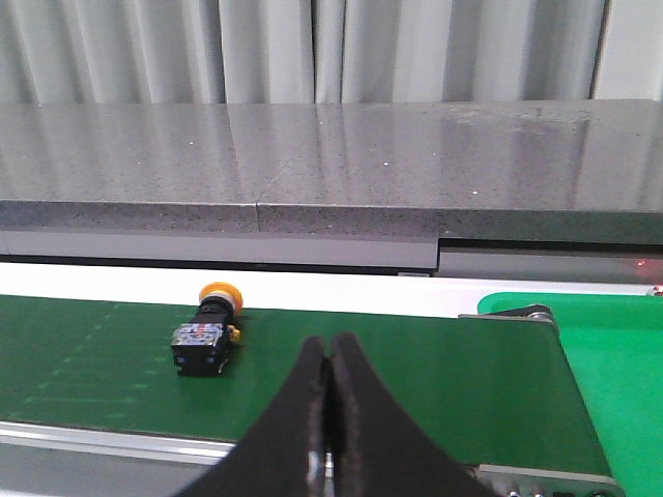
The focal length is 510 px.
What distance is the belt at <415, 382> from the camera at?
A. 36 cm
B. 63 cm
A. 36 cm

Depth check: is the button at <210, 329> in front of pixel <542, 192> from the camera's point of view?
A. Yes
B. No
A. Yes

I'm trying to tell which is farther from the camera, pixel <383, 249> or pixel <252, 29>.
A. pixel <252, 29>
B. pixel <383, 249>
A. pixel <252, 29>

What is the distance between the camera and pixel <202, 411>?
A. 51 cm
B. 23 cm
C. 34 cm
C. 34 cm

